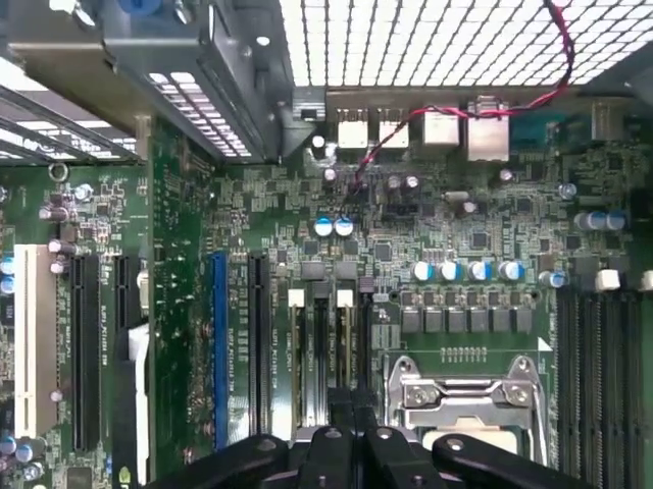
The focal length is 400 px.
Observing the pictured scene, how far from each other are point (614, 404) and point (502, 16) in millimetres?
179

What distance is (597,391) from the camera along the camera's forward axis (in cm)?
18.6

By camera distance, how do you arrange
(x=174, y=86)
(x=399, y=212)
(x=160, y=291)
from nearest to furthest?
(x=174, y=86) < (x=160, y=291) < (x=399, y=212)

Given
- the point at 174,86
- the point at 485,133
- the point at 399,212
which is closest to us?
the point at 174,86

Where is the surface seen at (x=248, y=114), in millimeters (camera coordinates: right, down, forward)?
(-25, -43, 129)

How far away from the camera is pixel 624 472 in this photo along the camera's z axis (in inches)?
7.33

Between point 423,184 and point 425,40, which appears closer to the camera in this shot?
point 425,40

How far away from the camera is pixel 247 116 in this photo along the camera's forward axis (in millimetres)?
129

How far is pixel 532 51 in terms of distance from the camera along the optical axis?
0.415 feet

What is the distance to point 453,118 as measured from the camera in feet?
0.533

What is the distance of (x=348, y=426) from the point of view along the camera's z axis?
130 millimetres

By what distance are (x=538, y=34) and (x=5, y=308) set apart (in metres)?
0.242

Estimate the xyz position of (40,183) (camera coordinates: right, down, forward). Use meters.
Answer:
(-0.137, -0.032, 0.191)

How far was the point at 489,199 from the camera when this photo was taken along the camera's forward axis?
19.0 centimetres

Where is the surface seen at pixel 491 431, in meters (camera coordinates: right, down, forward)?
(0.075, 0.083, 0.182)

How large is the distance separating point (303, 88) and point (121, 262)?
4.41 inches

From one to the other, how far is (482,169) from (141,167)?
158mm

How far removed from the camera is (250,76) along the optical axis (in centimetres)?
12.3

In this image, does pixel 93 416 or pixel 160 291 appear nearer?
pixel 160 291

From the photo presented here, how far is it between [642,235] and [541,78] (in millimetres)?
100

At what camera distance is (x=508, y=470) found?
0.323ft

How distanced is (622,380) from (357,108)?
17.5 centimetres
